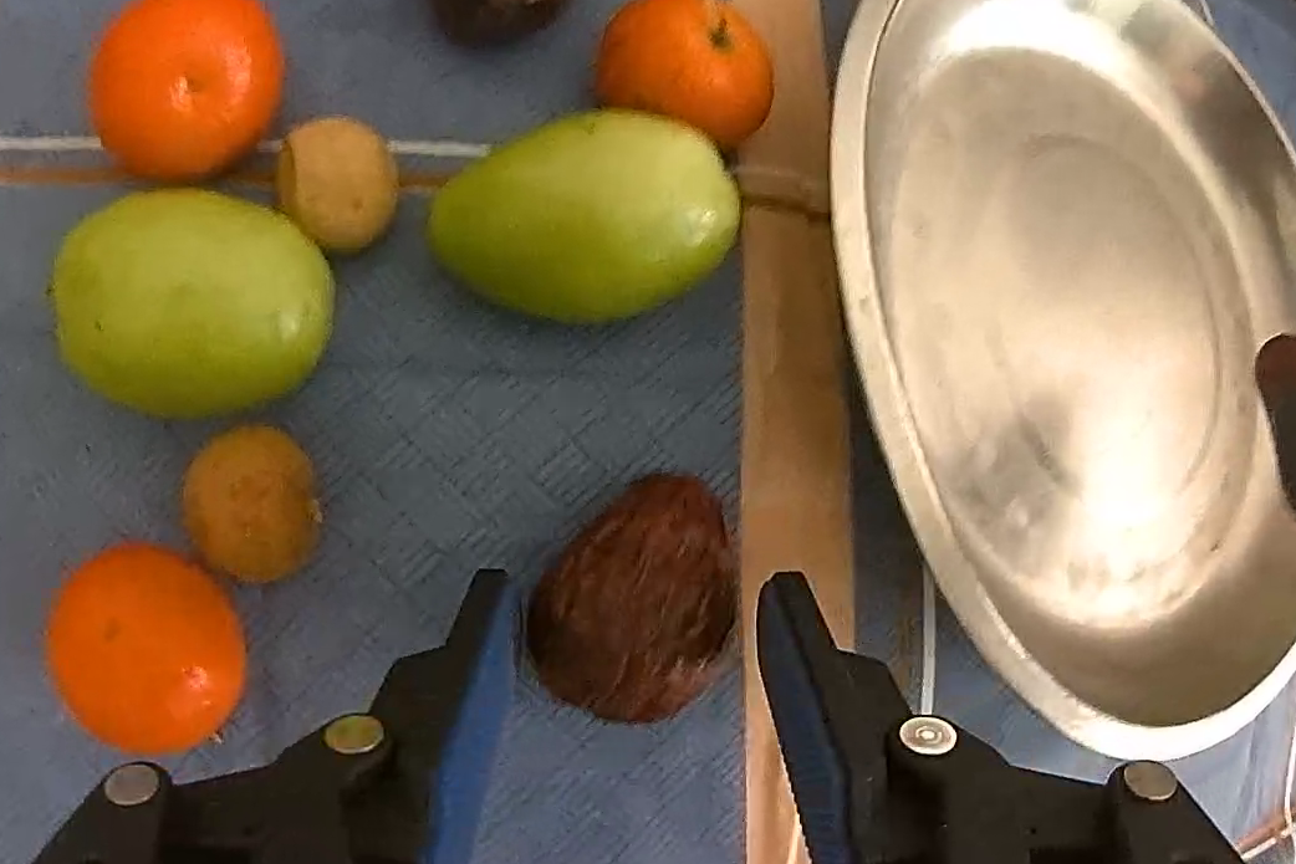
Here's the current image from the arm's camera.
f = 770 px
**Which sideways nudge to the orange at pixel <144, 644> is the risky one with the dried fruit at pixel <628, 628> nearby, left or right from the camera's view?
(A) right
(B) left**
(A)

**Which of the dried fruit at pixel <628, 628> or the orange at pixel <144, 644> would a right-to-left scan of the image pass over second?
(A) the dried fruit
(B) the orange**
(B)

